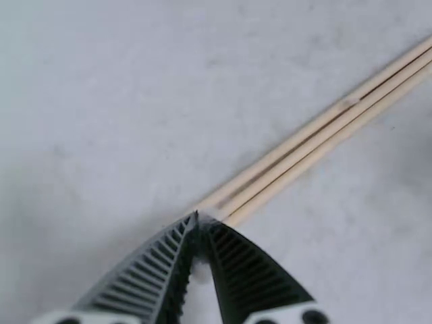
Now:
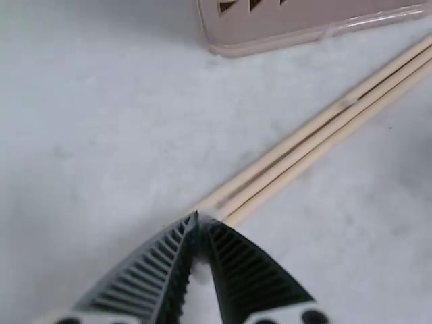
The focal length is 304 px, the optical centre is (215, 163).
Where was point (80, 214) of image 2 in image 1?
[80, 214]
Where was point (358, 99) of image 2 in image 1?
[360, 99]
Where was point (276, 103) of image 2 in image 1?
[277, 103]
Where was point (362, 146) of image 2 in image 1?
[363, 147]
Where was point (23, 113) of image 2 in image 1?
[22, 111]
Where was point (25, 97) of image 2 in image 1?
[24, 95]
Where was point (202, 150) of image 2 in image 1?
[202, 149]
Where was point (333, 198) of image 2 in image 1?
[334, 199]
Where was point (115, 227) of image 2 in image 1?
[114, 226]
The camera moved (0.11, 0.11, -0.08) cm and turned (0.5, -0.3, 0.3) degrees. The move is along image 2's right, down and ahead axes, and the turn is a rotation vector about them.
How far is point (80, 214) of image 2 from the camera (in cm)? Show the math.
In image 1: (80, 214)
Lens distortion: small
Without the rotation = (80, 214) rotated by (-0.5, 0.3, -0.3) degrees = (82, 217)
Disparity in y = 217 - 214 = 3 px, too small to triangulate
Depth ≈ 15.3 cm
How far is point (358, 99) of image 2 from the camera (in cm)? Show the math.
In image 1: (360, 99)
Lens distortion: small
Without the rotation = (360, 99) rotated by (-0.5, 0.3, -0.3) degrees = (361, 101)
Disparity in x = 361 - 358 = 3 px, too small to triangulate
Depth ≈ 15.7 cm
